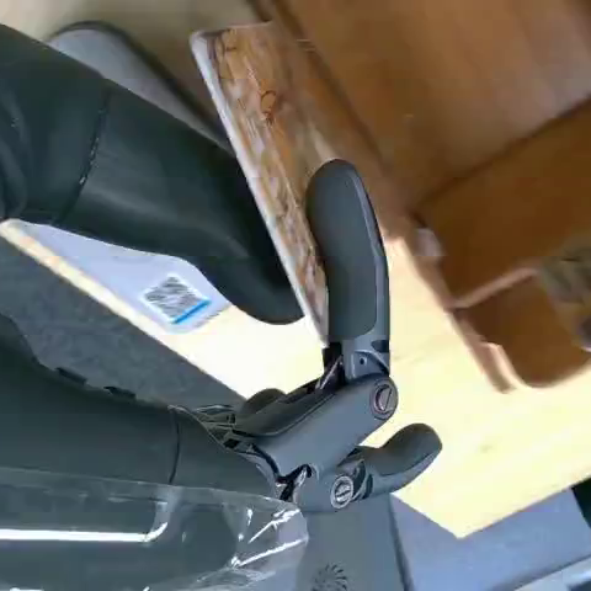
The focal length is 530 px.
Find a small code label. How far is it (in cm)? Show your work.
Location: (172, 296)
Opposite edges: (157, 284), (194, 315)
Apparent size = √((194 - 157)² + (315 - 284)²) = 48 px
True size ≈ 2.4 cm
Distance from the camera = focal length · true size / apparent size = 530 · 2.4 / 48 = 26.5 cm
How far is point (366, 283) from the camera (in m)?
0.13
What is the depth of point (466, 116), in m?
0.18
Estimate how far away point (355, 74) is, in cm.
18.0
